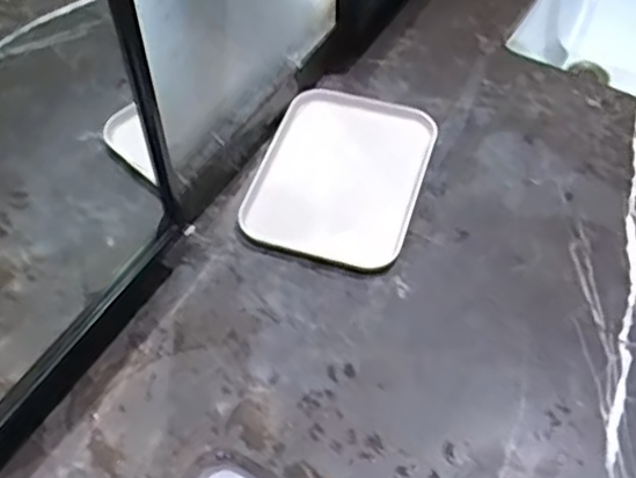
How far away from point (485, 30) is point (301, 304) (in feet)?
1.342

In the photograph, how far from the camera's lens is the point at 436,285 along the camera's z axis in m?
0.671

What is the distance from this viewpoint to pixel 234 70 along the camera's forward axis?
2.293 ft

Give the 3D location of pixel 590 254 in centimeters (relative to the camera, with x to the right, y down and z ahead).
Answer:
(24.3, 1.4, 69.3)

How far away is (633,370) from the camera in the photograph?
0.627 meters

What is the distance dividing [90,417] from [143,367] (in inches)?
2.16

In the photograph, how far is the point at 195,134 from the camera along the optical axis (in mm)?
680

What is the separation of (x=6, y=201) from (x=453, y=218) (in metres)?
0.419

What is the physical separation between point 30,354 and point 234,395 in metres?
0.174

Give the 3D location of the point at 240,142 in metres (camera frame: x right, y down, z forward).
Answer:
(-0.073, -0.091, 0.729)

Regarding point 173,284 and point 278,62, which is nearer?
point 173,284

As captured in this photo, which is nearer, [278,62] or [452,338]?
[452,338]

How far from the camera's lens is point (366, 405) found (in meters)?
0.607

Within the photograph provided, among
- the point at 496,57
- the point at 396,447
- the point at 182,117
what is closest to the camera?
the point at 396,447

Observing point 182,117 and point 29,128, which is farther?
point 29,128

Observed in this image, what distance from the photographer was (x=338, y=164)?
2.470 ft

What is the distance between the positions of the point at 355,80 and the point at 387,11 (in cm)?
8.3

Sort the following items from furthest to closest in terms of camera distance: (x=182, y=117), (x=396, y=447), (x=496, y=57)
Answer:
(x=496, y=57)
(x=182, y=117)
(x=396, y=447)

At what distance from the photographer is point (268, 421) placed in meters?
0.603

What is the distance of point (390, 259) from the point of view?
0.681 metres

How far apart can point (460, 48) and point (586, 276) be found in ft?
1.009

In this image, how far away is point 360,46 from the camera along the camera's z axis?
80.5 centimetres

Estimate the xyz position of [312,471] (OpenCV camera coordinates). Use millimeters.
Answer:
(-4, 172, 575)
